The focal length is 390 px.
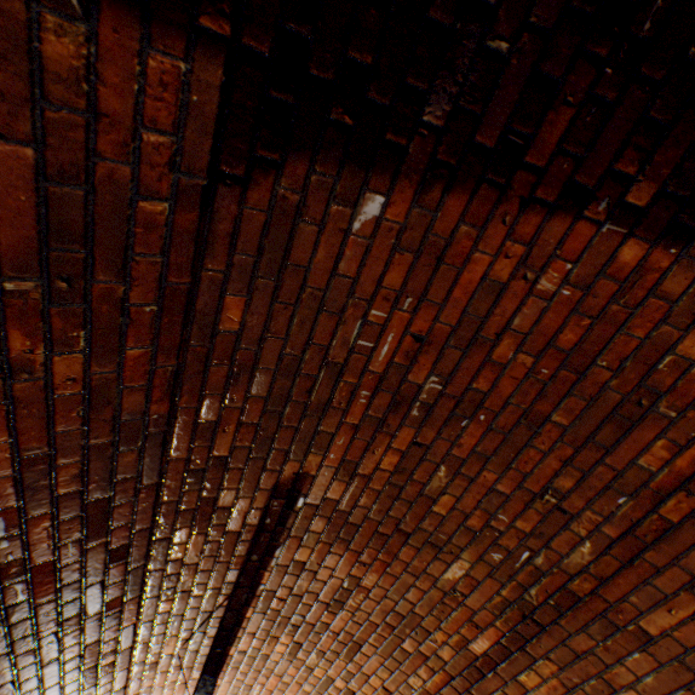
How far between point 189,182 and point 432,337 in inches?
42.2

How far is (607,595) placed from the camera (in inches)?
76.2

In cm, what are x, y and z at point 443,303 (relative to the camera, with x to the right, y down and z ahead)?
(38, -18, 155)

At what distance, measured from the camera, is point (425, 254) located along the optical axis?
1439 millimetres

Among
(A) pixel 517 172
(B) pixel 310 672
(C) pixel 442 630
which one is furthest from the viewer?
(B) pixel 310 672

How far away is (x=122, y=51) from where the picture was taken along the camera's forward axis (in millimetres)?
765

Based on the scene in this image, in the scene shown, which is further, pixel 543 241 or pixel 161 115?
pixel 543 241

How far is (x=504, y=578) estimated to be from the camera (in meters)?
2.17

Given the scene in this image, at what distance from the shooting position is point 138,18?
75 centimetres

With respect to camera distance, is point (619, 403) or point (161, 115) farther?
point (619, 403)

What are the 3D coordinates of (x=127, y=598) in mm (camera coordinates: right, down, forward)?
(-1159, 1319, 2022)

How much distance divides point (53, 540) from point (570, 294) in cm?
219

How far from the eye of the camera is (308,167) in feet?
3.91

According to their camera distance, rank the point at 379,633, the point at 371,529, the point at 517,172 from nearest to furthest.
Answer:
the point at 517,172, the point at 371,529, the point at 379,633

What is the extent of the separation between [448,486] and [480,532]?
34 cm

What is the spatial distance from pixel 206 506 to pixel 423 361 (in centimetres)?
136

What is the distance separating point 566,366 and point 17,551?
2.23 m

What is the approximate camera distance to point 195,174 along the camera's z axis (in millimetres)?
984

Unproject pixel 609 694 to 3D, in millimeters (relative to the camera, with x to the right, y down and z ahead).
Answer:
(1317, 1745, 2042)

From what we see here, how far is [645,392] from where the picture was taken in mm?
1581

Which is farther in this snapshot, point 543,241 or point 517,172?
point 543,241

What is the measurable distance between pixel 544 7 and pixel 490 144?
349mm

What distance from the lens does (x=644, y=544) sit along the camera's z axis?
5.86 feet
